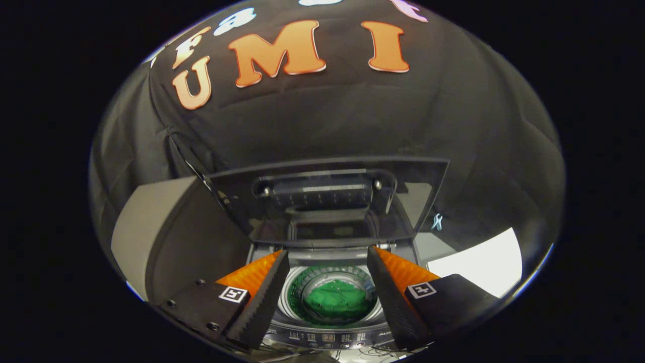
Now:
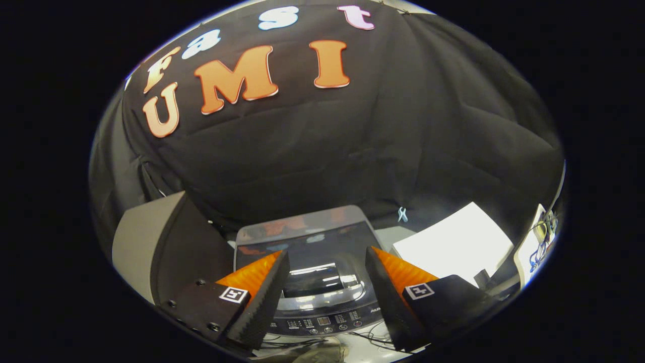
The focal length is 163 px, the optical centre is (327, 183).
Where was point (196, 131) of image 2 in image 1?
[230, 104]
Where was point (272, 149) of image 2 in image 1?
[314, 131]
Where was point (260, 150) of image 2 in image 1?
[300, 131]
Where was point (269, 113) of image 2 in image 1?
[315, 91]
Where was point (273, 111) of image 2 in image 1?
[318, 89]
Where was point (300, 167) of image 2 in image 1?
[343, 155]
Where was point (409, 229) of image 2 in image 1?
[441, 238]
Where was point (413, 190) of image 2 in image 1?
[457, 199]
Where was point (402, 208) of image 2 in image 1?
[439, 215]
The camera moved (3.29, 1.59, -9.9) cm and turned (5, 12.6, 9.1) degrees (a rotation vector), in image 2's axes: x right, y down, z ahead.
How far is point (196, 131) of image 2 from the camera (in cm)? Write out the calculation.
Same point in image 1: (230, 104)
Lens distortion: too large to triangulate
Estimated depth ≈ 58.3 cm
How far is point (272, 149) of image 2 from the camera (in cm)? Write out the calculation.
Same point in image 1: (314, 131)
Lens distortion: too large to triangulate
Estimated depth ≈ 76.4 cm
